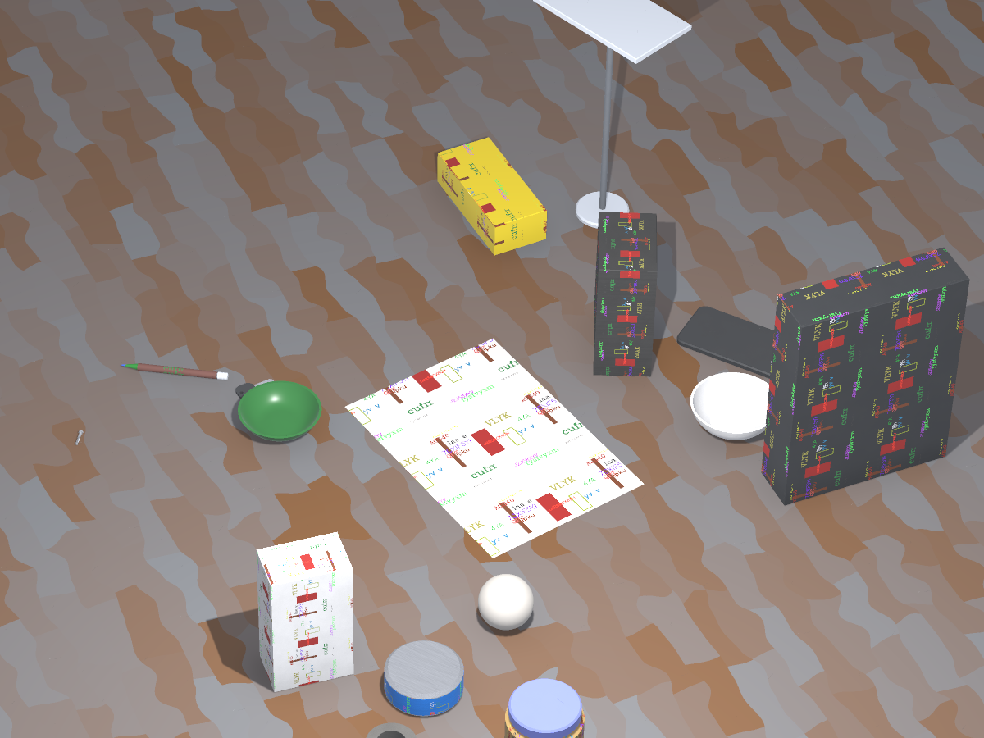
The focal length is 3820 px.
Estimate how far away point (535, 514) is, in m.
4.29
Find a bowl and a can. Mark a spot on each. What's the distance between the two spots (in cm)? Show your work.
Bowl: pixel (731, 405), depth ≈ 442.1 cm
Can: pixel (423, 678), depth ≈ 405.4 cm
Gap across the image ≈ 45.3 cm
Depth gap = 442.1 - 405.4 = 36.7 cm
Straight-line distance = √(gap across the image² + depth gap²) = √(45.3² + 36.7²) = 58.3 cm
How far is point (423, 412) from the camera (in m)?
4.41
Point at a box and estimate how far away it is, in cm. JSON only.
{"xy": [863, 375], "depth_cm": 421.6}
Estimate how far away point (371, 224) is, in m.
4.65
